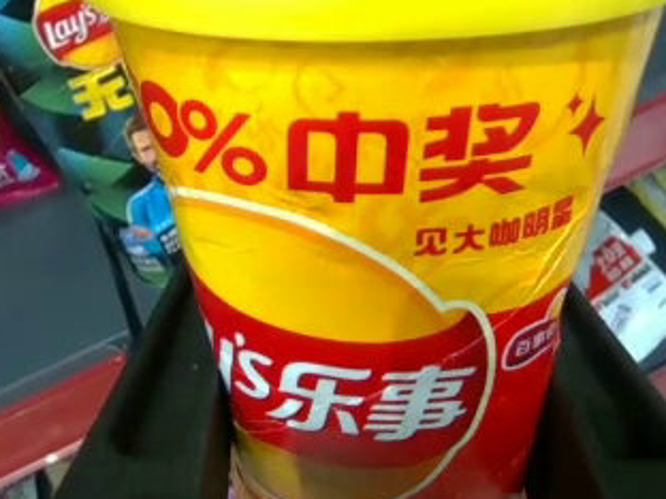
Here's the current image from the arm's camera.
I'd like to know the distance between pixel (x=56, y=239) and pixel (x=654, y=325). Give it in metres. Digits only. 0.625
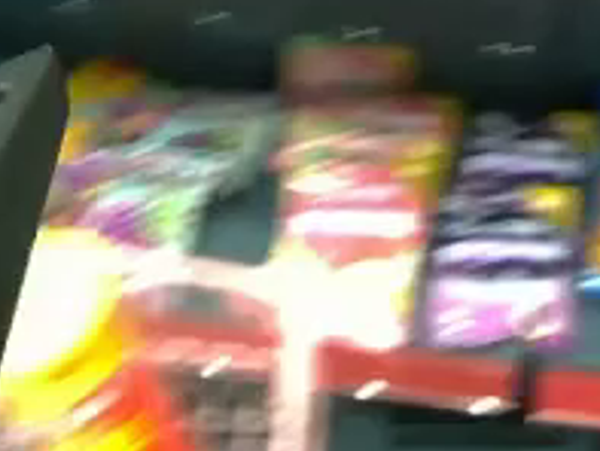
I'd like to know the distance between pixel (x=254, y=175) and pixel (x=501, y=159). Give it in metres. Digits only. 0.221
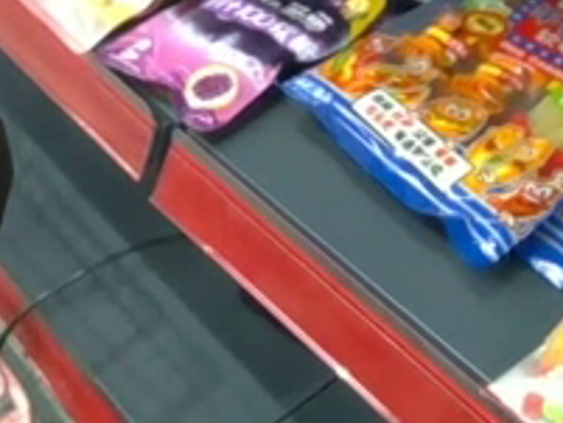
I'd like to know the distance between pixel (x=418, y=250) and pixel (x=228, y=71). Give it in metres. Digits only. 0.163
